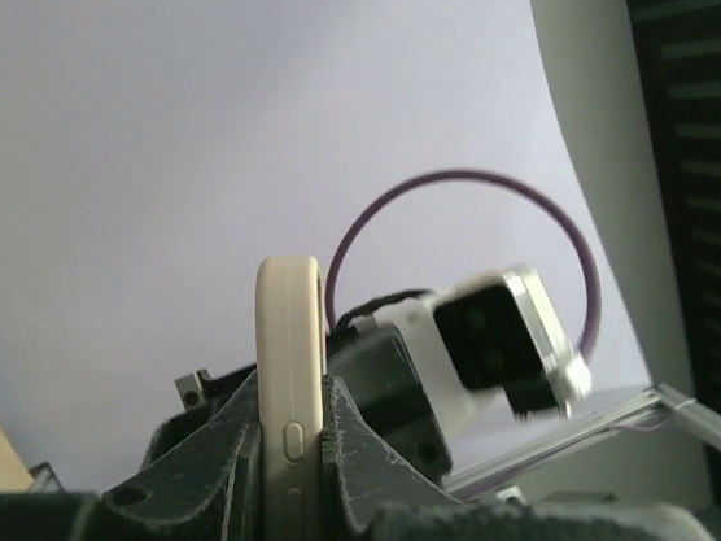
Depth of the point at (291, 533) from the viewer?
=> around 0.099 meters
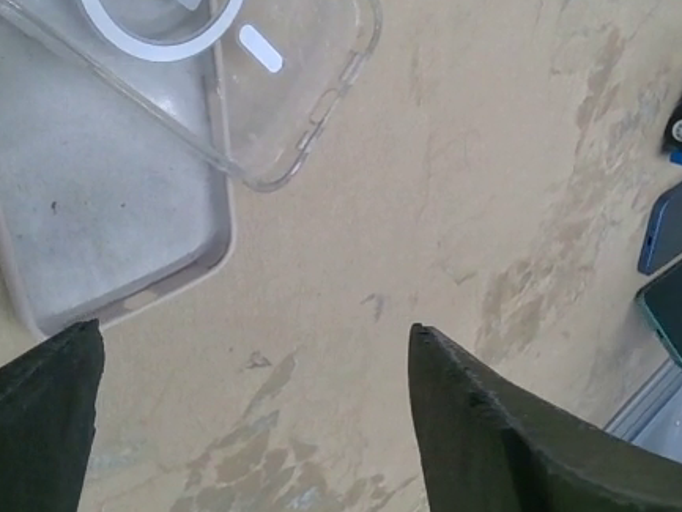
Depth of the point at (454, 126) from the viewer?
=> around 0.315 meters
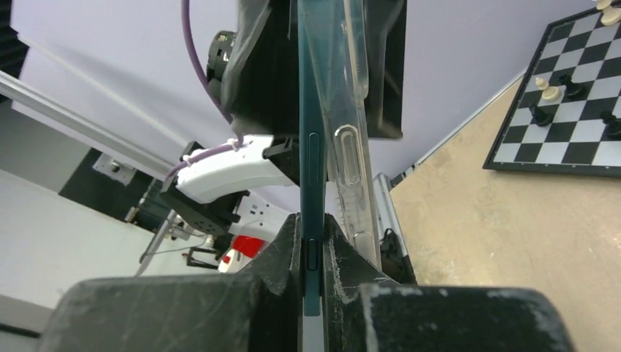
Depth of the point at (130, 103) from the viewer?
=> around 0.805 meters
